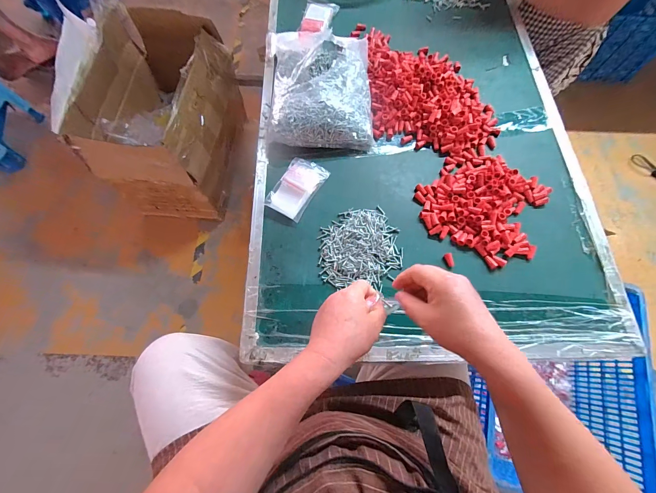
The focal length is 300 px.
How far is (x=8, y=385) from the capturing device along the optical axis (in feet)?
3.531

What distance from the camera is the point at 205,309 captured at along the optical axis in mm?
1229

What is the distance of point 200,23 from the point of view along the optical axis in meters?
1.132

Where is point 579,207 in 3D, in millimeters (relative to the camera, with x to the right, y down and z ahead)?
(446, -69, 529)

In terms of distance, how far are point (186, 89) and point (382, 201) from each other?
2.862 feet

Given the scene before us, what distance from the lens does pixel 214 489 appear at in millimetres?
253

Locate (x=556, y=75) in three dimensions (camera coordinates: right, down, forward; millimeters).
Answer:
(648, -486, 846)

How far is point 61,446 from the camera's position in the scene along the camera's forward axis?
3.930ft

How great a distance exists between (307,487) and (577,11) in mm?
1107

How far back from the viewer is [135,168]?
105.8 cm

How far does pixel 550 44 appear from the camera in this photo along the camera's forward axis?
30.97 inches

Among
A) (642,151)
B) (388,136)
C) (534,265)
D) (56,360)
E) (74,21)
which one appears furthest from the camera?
(642,151)

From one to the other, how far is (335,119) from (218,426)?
498 millimetres

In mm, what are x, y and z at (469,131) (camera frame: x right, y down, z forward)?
(273, -222, 572)

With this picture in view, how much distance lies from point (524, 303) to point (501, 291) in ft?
0.134

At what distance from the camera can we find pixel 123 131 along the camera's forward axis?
1.205m

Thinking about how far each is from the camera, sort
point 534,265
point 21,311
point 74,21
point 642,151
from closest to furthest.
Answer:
1. point 534,265
2. point 74,21
3. point 21,311
4. point 642,151

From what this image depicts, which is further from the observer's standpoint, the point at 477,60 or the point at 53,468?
the point at 53,468

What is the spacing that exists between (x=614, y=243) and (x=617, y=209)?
0.170 m

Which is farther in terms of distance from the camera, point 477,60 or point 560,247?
point 477,60

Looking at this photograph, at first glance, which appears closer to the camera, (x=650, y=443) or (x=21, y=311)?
(x=650, y=443)

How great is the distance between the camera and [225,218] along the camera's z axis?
1313mm

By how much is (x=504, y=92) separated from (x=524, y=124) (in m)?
0.096
